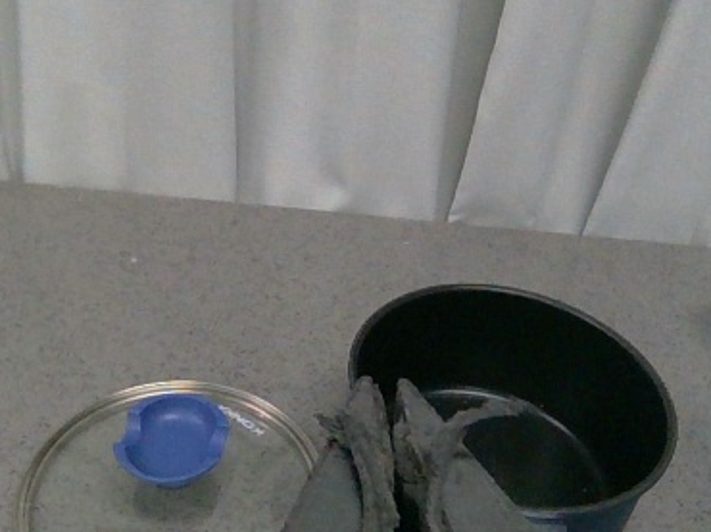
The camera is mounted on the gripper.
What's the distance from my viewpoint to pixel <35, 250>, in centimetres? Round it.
61 centimetres.

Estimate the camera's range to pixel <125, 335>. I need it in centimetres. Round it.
Roughly 54 centimetres.

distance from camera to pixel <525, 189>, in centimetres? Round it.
Roughly 69 centimetres from the viewpoint.

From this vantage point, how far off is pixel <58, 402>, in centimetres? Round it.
Looks like 48 centimetres.

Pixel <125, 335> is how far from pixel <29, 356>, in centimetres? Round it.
approx 7 centimetres

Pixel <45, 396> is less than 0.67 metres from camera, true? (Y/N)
Y

